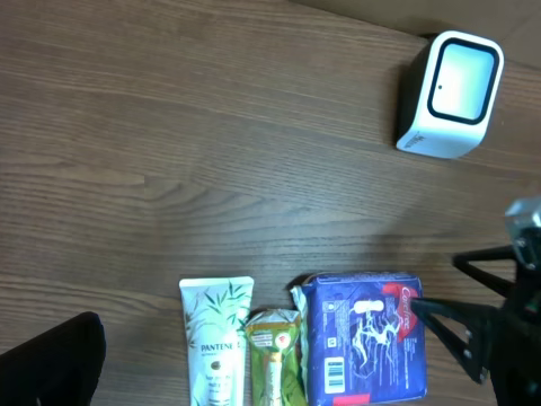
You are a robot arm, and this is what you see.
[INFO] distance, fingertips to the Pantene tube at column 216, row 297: 0.299 m.
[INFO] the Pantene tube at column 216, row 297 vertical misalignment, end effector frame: Down 0.180 m.
